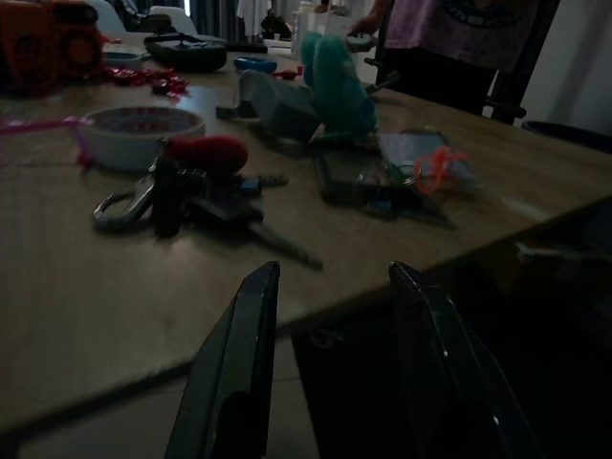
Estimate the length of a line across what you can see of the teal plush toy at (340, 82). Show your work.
Actual span ~ 5.5 cm
Edge pixels: (313, 96), (356, 75)
Span in pixels = sqrt((356 - 313)**2 + (96 - 75)**2) = 48 px
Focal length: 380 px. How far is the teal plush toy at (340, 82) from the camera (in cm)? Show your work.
Distance = focal length * actual span / span in pixels = 380 * 5.5 / 48 = 43.5 cm
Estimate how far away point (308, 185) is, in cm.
36.8
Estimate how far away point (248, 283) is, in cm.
9.0
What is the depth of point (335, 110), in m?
0.45
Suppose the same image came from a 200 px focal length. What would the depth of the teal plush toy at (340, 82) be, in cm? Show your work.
Distance = focal length * actual span / span in pixels = 200 * 5.5 / 48 = 22.9 cm
